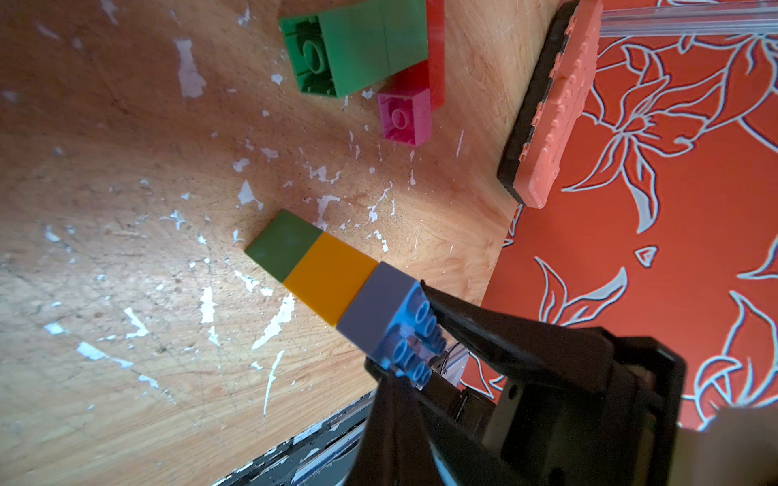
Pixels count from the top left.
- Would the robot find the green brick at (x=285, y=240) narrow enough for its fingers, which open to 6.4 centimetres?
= yes
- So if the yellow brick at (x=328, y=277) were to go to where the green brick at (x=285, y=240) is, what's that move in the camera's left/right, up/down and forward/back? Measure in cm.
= left by 2.7, then up by 1.6, then forward by 1.8
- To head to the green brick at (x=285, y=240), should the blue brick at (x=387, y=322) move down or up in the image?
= up
